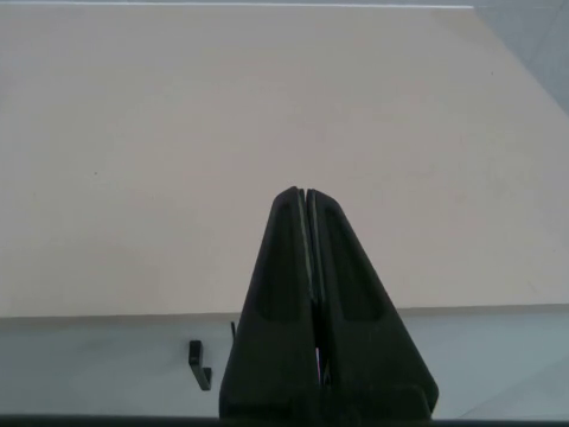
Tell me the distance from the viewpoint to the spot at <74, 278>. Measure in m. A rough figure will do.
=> Around 0.33 m.
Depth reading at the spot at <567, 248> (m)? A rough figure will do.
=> Depth: 0.36 m.
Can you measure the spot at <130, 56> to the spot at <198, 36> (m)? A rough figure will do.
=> Around 0.11 m, point to point.
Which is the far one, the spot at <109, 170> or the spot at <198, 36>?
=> It's the spot at <198, 36>.
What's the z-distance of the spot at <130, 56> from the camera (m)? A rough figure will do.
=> It's roughly 0.54 m from the lens.
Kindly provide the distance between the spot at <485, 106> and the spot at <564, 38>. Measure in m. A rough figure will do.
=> Around 0.46 m.
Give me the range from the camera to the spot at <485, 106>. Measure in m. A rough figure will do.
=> It's roughly 0.49 m from the lens.
